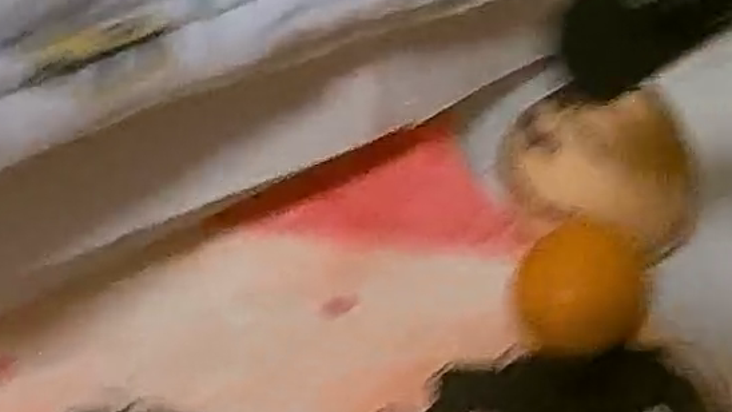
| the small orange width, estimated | 3.4 cm |
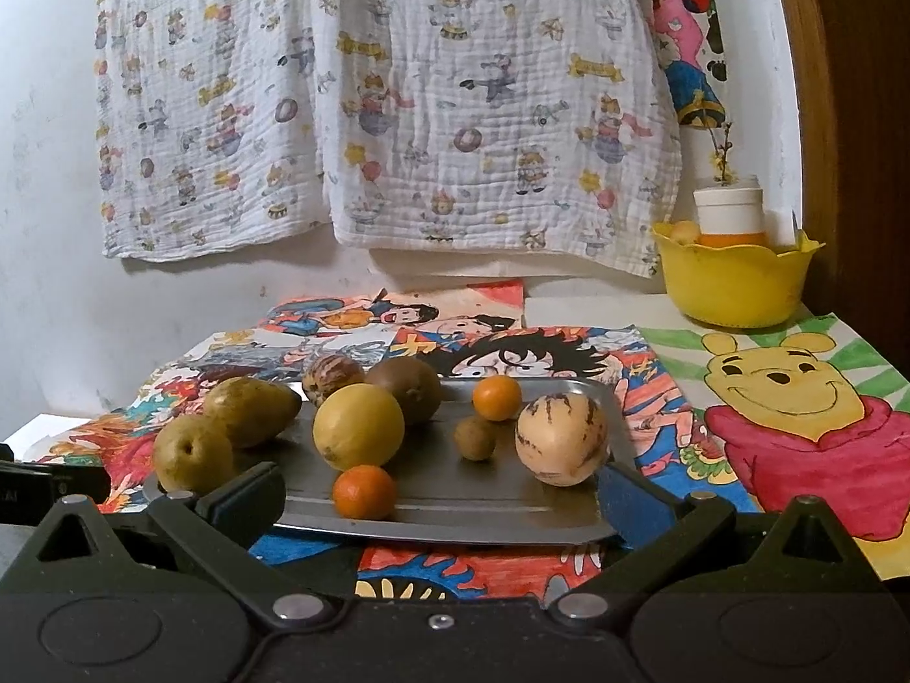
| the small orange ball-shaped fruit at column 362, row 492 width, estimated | 3.4 cm |
